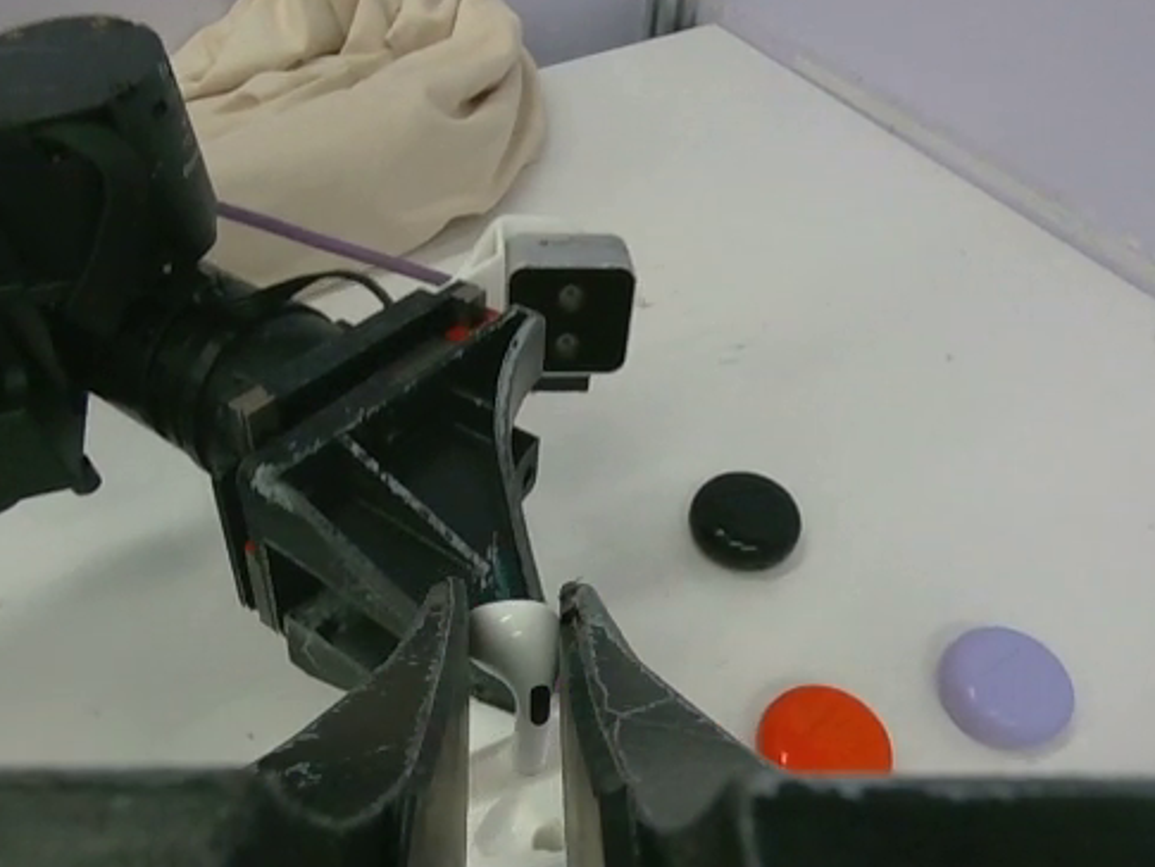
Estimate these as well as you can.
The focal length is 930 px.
(1) If the glossy black disc @ (746,520) had been mistakenly moved to exactly where the lilac disc @ (1008,687) is, which way would it need to go back in the image, right or left?
Solution: left
(2) If the lilac disc @ (1008,687) were in the middle of the frame, which direction, right or left, would the camera turn to put the red disc @ (825,730) there instead?
Solution: left
(3) Considering only the smooth white stemmed plastic earbud @ (527,665) and the red disc @ (825,730), is the red disc @ (825,730) in the foreground or the background?
Solution: the background
(4) Suppose you list the objects from nearest to farthest relative to the camera. Is the glossy black disc @ (746,520) listed earlier than the smooth white stemmed plastic earbud @ (527,665)?
Solution: no
